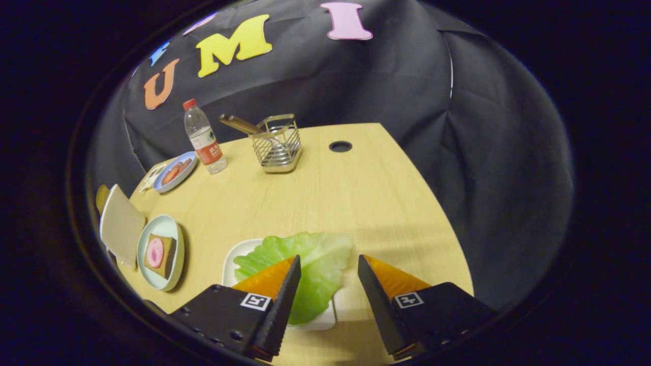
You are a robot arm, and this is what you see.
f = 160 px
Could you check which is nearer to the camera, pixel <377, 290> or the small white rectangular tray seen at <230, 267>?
pixel <377, 290>
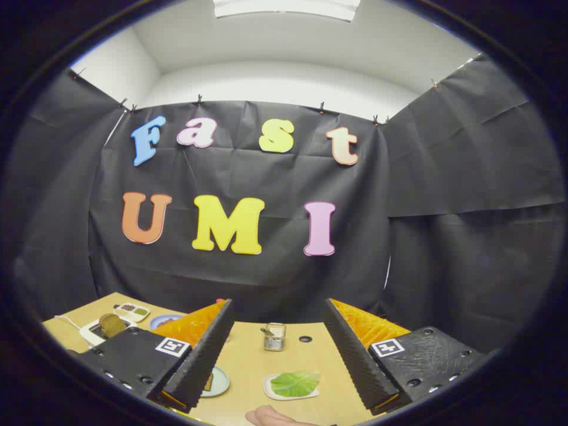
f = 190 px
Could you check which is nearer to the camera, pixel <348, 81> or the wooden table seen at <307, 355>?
the wooden table seen at <307, 355>
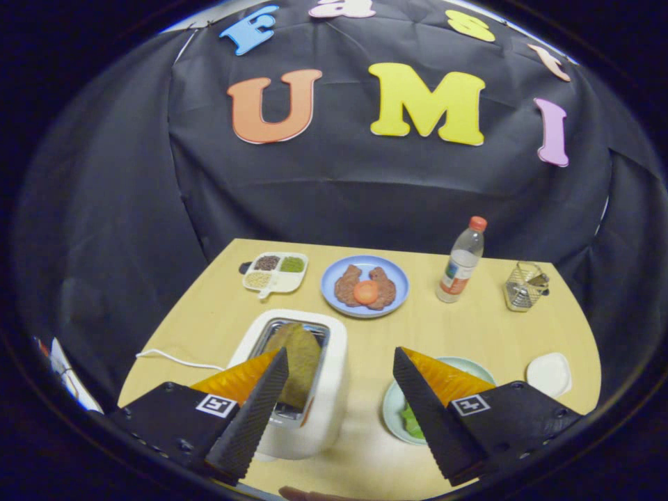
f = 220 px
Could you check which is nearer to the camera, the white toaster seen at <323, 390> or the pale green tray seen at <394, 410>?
the white toaster
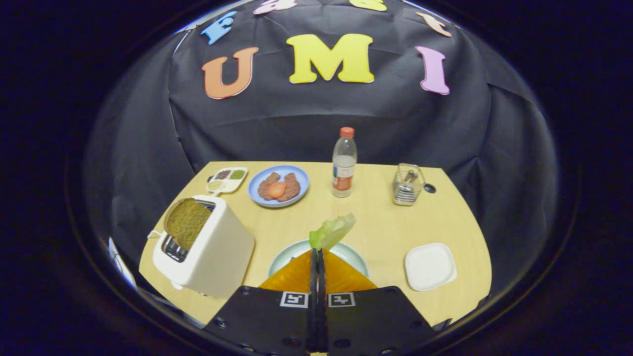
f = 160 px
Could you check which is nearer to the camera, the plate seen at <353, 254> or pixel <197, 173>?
the plate seen at <353, 254>
